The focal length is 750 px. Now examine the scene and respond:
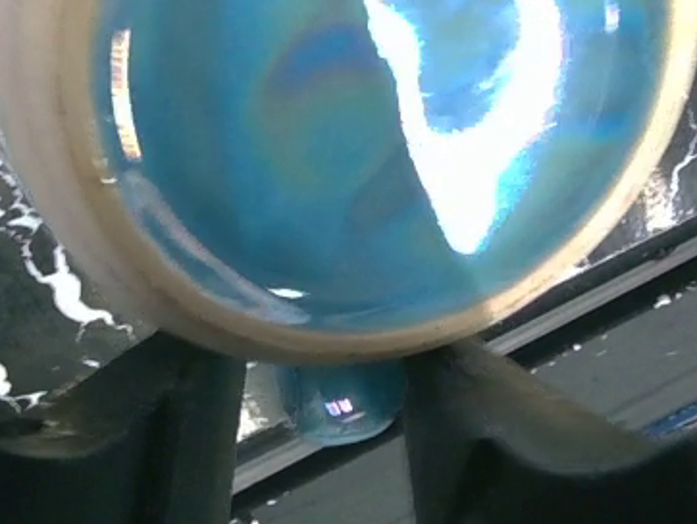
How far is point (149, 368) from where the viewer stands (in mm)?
94

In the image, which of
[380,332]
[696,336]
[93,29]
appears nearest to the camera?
[93,29]

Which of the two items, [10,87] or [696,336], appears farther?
[696,336]

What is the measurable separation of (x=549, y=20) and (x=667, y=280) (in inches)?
8.43

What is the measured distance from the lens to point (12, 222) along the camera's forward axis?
7.63 inches

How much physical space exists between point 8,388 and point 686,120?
22.3 cm

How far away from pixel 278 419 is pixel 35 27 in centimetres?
19.8

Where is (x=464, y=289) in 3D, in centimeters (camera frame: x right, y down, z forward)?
(1.5, 0.3, 9.7)

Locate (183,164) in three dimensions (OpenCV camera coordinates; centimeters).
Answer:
(-1.7, -1.0, 7.9)

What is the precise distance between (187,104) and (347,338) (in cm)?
3.7

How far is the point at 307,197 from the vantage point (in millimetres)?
84

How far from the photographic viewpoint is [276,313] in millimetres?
91

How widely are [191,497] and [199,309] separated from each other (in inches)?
0.92

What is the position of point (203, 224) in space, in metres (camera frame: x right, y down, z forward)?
(-0.016, -0.004, 0.083)

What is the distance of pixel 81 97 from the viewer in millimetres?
72

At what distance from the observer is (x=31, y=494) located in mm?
46

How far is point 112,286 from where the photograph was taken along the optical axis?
0.086m

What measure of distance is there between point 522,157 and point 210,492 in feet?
0.210

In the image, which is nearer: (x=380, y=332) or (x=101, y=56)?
(x=101, y=56)

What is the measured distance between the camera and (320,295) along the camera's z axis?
0.300ft

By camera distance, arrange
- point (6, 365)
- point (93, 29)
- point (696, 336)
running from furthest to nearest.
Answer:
1. point (696, 336)
2. point (6, 365)
3. point (93, 29)

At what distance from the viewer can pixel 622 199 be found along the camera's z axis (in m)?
0.097
